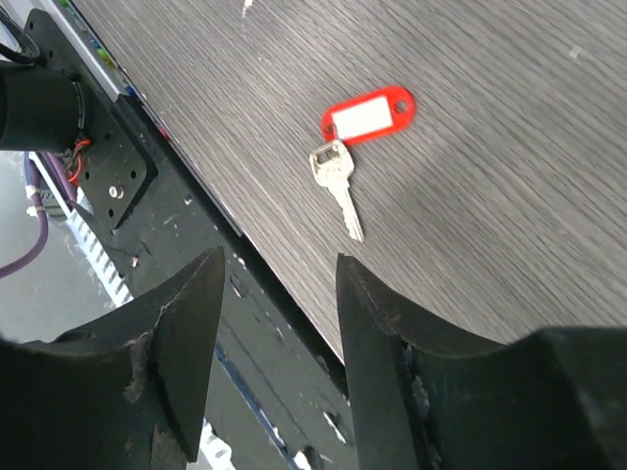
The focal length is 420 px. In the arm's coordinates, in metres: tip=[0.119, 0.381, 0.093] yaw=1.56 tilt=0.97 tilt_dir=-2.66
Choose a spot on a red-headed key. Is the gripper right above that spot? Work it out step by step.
Red-headed key: at (383, 111)
Spot straight below the gripper: (366, 241)
Error right in the image ≈ 0.009 m
Error up in the image ≈ 0.064 m
Image right, in the arm's axes = (cos(yaw), sin(yaw)) = (cos(1.56), sin(1.56)) = (0.011, 1.000)
Image up, in the arm's axes = (-sin(yaw), cos(yaw)) = (-1.000, 0.011)
Move = error right * image right + error up * image up = 0.009 * (0.011, 1.000) + 0.064 * (-1.000, 0.011) = (-0.064, 0.010) m
Goal = tip + move = (0.119, 0.381) + (-0.064, 0.010) = (0.055, 0.391) m
Length of the move = sqrt((-0.064)^2 + 0.010^2) = 0.065 m
Lined up (within 0.02 m)? 0.065 >= 0.02, so no
